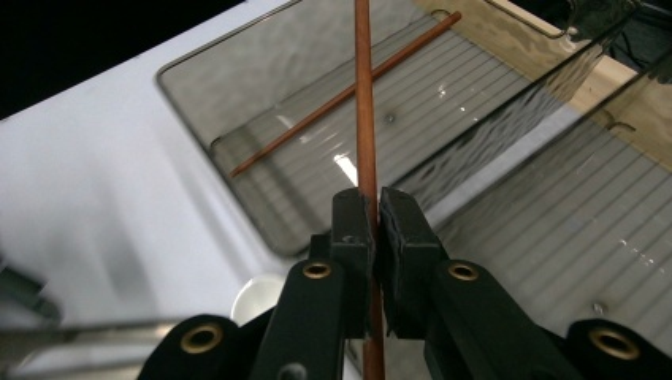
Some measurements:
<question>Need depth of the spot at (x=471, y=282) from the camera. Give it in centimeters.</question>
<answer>Around 6.4 cm.</answer>
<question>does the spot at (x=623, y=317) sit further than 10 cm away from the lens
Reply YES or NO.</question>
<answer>YES</answer>
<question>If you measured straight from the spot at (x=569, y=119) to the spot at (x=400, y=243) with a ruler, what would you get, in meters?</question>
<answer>It comes to 0.251 m.</answer>
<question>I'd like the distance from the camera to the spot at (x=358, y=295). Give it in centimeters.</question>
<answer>Roughly 7.4 cm.</answer>
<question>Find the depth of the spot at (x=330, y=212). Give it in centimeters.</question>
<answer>Close to 23.9 cm.</answer>
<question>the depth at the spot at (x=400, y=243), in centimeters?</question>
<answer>Roughly 7.5 cm.</answer>
